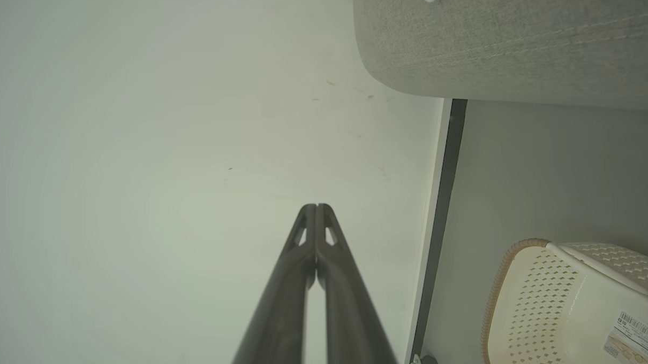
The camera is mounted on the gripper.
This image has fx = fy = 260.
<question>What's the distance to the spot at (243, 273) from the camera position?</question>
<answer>0.746 m</answer>
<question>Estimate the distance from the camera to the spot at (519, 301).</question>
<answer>0.417 m</answer>
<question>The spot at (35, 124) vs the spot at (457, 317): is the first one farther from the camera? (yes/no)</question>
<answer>no</answer>
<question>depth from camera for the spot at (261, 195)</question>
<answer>0.670 m</answer>
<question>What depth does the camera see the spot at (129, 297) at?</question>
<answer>0.708 m</answer>
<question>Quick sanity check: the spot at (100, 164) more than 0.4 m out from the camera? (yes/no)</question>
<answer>yes</answer>
